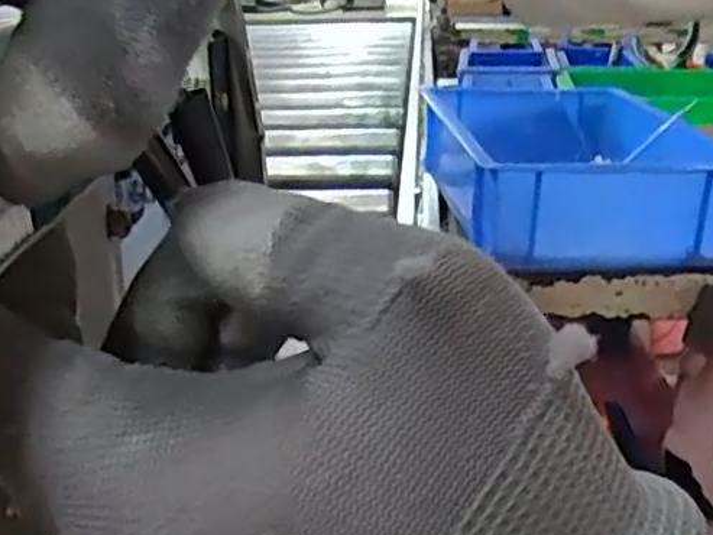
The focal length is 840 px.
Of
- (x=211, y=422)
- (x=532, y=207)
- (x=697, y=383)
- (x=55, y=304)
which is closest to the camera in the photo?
(x=211, y=422)

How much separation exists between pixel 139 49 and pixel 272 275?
0.042m

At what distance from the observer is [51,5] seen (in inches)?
5.12

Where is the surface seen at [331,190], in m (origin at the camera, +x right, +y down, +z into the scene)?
(-0.027, -0.085, 0.925)

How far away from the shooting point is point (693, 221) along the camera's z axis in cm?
59.6

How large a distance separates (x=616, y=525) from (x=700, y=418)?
75.8 centimetres

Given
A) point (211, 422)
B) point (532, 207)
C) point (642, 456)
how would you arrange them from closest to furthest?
point (211, 422), point (532, 207), point (642, 456)

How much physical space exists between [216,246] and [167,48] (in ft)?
0.118

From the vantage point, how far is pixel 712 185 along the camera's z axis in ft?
1.921

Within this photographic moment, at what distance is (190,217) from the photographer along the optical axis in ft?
0.527

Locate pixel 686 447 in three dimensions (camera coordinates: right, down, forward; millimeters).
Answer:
(328, 179, 835)

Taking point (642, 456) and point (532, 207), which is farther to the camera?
point (642, 456)

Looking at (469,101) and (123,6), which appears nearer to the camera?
(123,6)

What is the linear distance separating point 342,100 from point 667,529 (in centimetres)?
131.7

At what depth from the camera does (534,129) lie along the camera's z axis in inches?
32.59

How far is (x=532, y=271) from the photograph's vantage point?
2.010 ft

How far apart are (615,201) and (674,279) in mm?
81

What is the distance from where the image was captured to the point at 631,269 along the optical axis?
0.615 m

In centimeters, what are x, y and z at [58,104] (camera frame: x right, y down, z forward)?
(-4.7, -2.6, 13.3)

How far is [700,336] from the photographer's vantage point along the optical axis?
62.3cm

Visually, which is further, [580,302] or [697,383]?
[697,383]

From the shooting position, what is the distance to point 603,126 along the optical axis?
0.828 meters

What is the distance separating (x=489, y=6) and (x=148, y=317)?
233.4 centimetres
